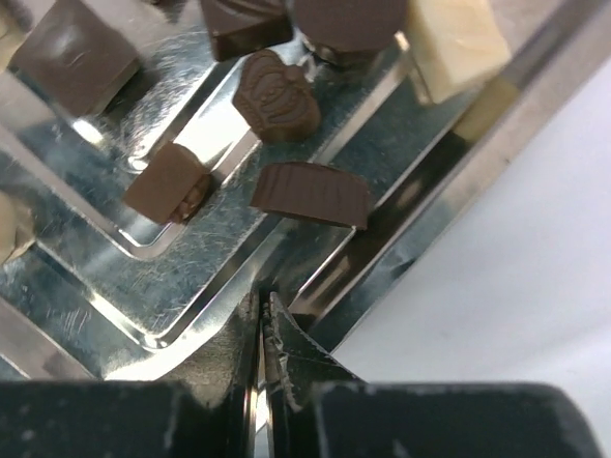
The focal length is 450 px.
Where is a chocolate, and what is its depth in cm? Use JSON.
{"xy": [274, 103], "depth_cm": 13.1}
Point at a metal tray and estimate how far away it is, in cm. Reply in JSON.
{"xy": [125, 287], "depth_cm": 15.6}
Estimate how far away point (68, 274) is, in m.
0.157
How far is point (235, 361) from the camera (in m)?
0.088
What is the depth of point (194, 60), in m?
0.144
